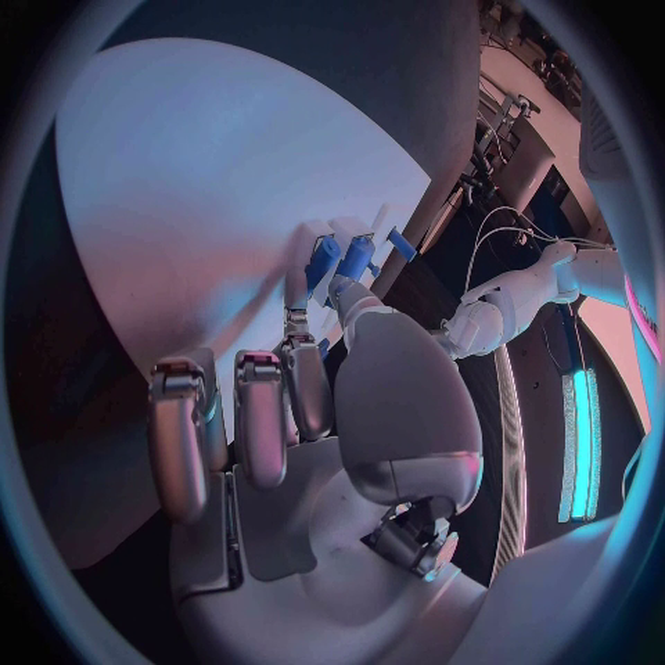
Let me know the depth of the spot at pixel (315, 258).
0.118 metres
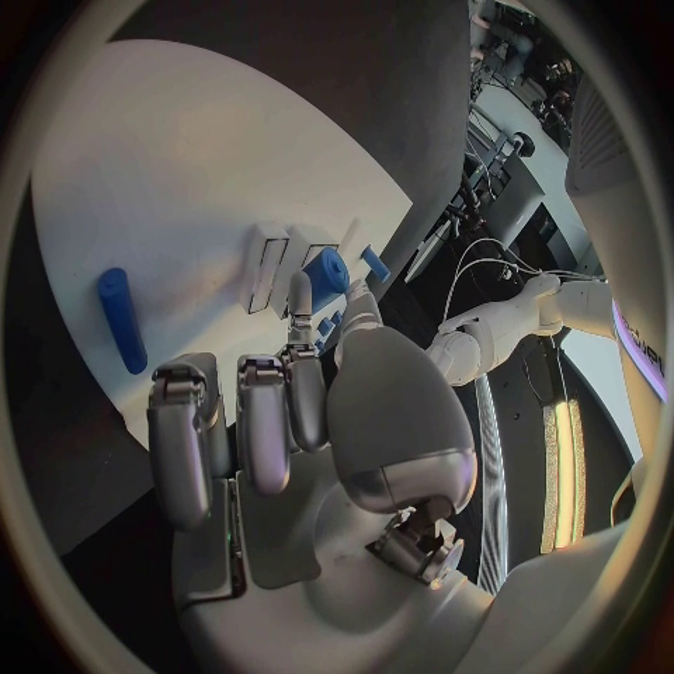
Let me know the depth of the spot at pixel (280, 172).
0.091 metres
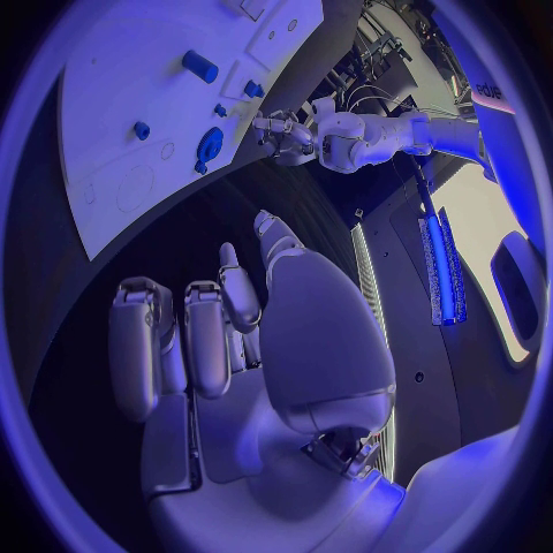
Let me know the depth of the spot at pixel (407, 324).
1.360 metres
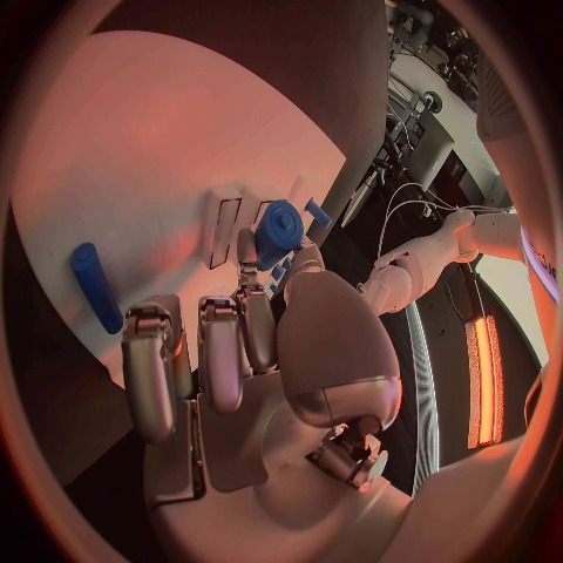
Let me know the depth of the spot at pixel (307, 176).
0.189 metres
